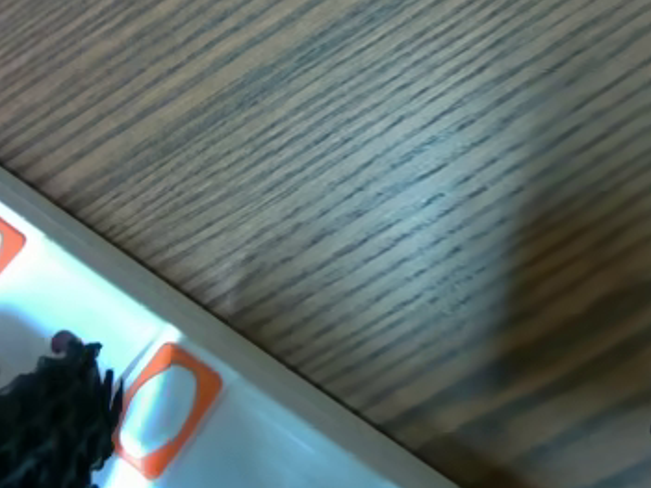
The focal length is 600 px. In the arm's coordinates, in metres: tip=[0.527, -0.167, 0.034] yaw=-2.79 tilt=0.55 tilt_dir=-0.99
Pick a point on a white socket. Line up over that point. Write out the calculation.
White socket: pixel (45, 297)
Spot straight below the gripper: (429, 336)
Gap right in the image ~ -0.078 m
Gap up in the image ~ 0.009 m
Image right, in the arm's axes = (cos(yaw), sin(yaw)) = (cos(-2.79), sin(-2.79)) = (-0.939, -0.344)
Image up, in the arm's axes = (-sin(yaw), cos(yaw)) = (0.344, -0.939)
Move = gap right * image right + gap up * image up = -0.078 * (-0.939, -0.344) + 0.009 * (0.344, -0.939) = (0.076, 0.018) m
Target = tip + move = (0.527, -0.167) + (0.076, 0.018) = (0.603, -0.149) m
Distance to move = sqrt(0.076**2 + 0.018**2) = 0.078 m
Lined up already (within 0.02 m)? 0.078 >= 0.02, so no
